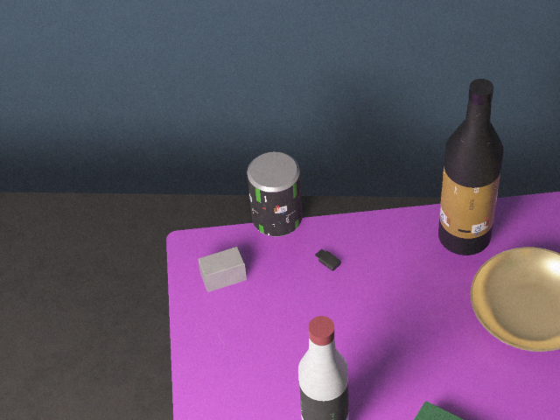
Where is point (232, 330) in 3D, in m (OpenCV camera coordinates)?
(-0.065, 0.165, 1.656)

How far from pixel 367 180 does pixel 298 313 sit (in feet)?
2.04

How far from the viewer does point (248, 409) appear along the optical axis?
157.7cm

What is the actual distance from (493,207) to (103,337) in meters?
0.56

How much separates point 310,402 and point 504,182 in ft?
2.94

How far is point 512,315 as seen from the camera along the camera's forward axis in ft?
5.39

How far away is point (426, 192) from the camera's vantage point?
2.26 metres

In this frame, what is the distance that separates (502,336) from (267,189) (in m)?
0.38

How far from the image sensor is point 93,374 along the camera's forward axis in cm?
162.3

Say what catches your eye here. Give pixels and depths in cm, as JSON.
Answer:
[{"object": "plug", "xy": [328, 260], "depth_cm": 171.1}]

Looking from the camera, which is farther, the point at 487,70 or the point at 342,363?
the point at 487,70

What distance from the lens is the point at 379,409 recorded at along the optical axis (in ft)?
5.15

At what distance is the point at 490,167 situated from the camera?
1573 millimetres

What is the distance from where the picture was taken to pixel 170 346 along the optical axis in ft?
5.40

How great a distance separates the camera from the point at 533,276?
167.7 centimetres

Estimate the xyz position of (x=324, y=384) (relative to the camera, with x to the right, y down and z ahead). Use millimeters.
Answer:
(52, 206, 1426)

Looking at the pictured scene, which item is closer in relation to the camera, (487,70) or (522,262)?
(522,262)

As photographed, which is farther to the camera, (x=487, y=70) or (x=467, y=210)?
(x=487, y=70)
